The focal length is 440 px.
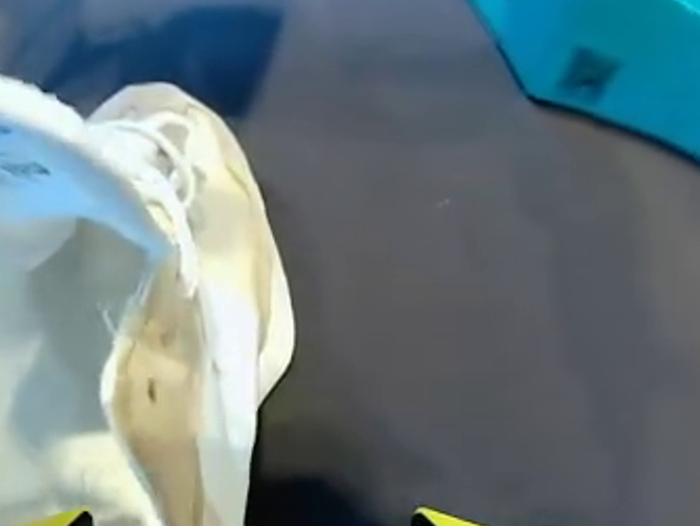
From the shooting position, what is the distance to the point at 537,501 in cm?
16.8

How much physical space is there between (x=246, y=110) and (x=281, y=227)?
95 mm

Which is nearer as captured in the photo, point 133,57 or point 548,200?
point 548,200

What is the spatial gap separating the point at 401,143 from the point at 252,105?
0.307ft

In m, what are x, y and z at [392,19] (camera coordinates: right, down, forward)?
(0.047, -0.212, 0.342)

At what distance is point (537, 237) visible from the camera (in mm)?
239

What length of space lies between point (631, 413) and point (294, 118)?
0.836ft

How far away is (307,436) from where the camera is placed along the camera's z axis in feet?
0.56

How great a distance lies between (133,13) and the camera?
0.33 metres

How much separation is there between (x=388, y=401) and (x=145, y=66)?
0.28 metres

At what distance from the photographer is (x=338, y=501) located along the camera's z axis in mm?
159

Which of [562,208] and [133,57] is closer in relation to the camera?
[562,208]

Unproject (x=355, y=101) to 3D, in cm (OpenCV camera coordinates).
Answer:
(0.7, -10.5, 27.5)

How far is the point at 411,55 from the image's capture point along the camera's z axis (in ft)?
1.03

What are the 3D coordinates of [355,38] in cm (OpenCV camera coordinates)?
(1.3, -17.7, 31.7)

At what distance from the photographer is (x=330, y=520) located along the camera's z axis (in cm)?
15.5

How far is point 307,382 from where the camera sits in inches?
7.15

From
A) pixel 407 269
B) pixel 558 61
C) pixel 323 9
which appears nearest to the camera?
pixel 407 269

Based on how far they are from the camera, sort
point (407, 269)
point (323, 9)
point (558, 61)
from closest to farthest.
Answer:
point (407, 269)
point (558, 61)
point (323, 9)

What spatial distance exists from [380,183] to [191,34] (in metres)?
0.21

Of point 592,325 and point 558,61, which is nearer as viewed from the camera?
point 592,325

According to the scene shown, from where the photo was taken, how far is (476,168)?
0.848 ft

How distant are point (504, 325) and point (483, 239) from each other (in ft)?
0.16
